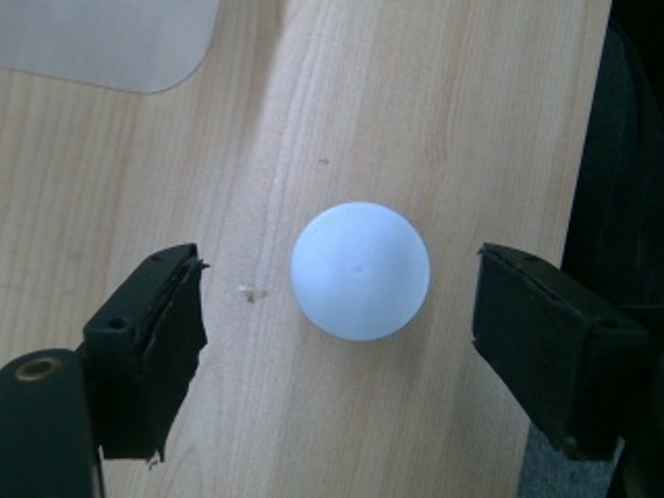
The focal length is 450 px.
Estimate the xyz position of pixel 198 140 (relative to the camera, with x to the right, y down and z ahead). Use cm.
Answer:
(-5.8, -4.7, 18.9)

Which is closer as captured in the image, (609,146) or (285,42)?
(285,42)

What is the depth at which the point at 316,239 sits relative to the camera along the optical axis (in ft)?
0.436

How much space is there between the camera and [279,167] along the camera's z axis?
18.7 centimetres

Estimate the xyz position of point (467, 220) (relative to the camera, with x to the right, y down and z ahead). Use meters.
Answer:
(0.053, -0.011, 0.183)

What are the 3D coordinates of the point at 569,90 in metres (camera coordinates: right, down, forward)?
(0.093, -0.062, 0.185)

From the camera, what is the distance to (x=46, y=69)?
192mm

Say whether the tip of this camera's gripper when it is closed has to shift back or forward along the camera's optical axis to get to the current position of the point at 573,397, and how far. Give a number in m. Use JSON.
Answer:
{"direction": "back", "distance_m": 0.039}

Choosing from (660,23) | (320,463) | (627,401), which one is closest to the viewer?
(627,401)

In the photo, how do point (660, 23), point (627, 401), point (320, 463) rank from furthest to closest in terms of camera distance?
point (660, 23)
point (320, 463)
point (627, 401)

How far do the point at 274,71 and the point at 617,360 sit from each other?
16.4 cm

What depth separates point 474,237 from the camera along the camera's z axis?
183mm

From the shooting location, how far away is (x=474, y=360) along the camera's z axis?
180mm

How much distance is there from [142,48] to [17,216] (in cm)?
9.4

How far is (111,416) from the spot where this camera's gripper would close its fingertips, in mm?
60

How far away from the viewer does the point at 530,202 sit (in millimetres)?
183

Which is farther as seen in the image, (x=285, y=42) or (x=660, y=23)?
(x=660, y=23)

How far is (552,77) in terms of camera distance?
0.186m

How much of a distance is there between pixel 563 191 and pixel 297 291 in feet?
0.386

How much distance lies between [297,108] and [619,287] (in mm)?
229

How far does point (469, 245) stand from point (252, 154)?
0.096m

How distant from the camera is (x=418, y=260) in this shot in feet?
0.434

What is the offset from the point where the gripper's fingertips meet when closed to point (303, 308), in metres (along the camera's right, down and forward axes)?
(-0.007, 0.010, 0.016)

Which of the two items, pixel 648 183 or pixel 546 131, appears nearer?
pixel 546 131

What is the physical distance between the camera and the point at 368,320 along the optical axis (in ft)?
0.426

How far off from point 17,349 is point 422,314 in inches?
6.88

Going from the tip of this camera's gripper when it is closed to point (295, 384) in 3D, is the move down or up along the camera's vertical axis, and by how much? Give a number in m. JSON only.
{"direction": "down", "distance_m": 0.047}
